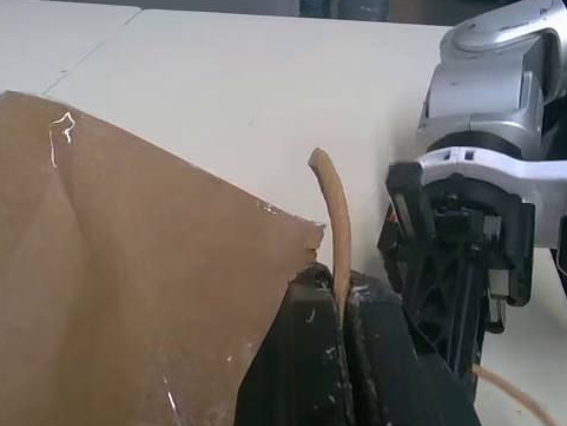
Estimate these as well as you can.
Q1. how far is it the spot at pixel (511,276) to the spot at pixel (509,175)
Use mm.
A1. 37 mm

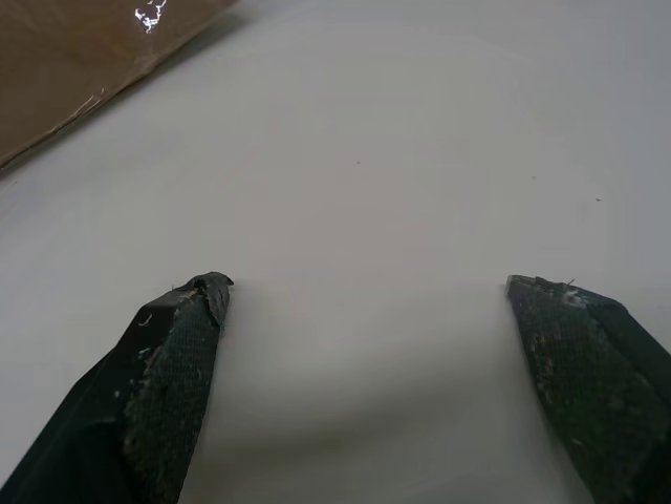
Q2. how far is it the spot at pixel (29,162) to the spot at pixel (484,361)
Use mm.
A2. 165 mm

